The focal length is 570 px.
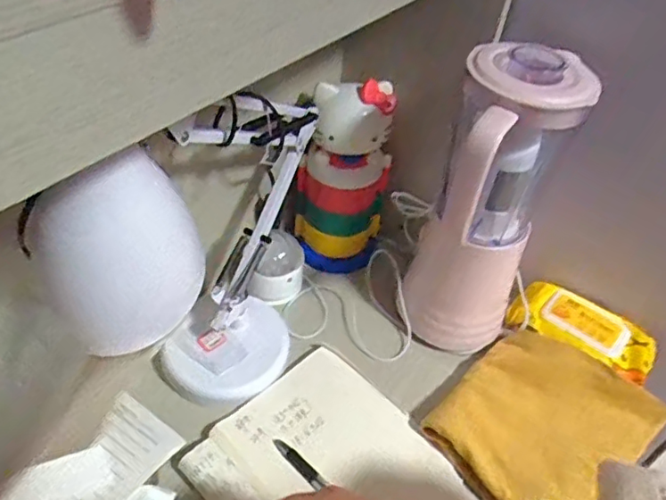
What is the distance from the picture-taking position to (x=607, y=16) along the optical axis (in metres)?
0.534

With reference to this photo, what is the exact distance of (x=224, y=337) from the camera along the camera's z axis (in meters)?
0.664

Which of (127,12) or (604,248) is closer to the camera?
(127,12)

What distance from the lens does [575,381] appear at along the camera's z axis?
0.661 metres

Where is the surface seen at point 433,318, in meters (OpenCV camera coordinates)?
(0.122, 0.082, 0.694)

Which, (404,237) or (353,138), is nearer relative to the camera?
(353,138)

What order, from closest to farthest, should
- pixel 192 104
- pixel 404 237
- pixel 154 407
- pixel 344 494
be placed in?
pixel 192 104, pixel 344 494, pixel 154 407, pixel 404 237

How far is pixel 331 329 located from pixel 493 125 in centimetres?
34.1

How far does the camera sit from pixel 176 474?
57.0cm

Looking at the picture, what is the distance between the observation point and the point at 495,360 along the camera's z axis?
67.8 cm

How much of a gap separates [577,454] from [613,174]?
32.9cm

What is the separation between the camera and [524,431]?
622mm

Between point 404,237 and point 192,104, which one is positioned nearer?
point 192,104

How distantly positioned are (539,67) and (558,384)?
359 millimetres

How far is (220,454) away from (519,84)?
0.449 metres

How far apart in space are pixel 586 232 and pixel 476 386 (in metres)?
0.267

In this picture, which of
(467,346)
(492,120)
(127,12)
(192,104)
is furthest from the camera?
(467,346)

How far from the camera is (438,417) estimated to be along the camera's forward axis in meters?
0.609

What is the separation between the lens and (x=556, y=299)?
0.727 m

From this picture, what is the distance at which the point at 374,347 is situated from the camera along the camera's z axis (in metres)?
0.713

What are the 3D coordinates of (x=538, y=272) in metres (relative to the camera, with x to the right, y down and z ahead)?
(0.295, 0.033, 0.823)

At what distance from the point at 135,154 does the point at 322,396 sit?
373 mm

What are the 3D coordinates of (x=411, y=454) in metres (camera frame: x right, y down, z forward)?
(0.082, 0.214, 0.604)
